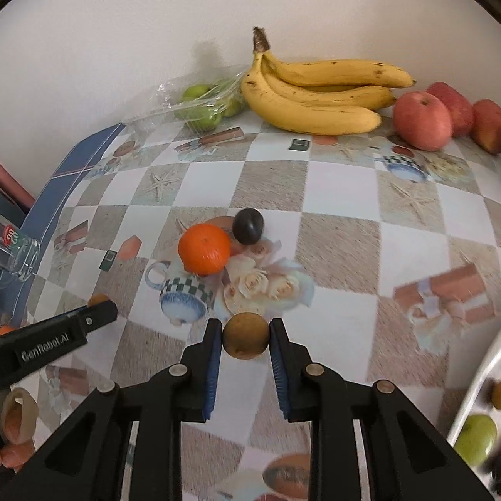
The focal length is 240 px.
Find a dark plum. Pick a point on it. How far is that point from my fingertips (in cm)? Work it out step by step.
Where the fingertips would meet: pixel (244, 330), depth ≈ 12.9 cm
Dark plum: pixel (248, 226), depth ≈ 17.5 cm
Ahead = object depth - fingertip depth = 17.5 - 12.9 = 4.6 cm
Right of the fingertips ≈ 0.3 cm
Down from the fingertips ≈ -6.6 cm
Straight-line distance = √(ahead² + right² + down²) = √(4.6² + 0.3² + (-6.6)²) = 8.1 cm
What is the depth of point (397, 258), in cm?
15.3
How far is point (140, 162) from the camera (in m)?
0.296
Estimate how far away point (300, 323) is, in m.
0.157
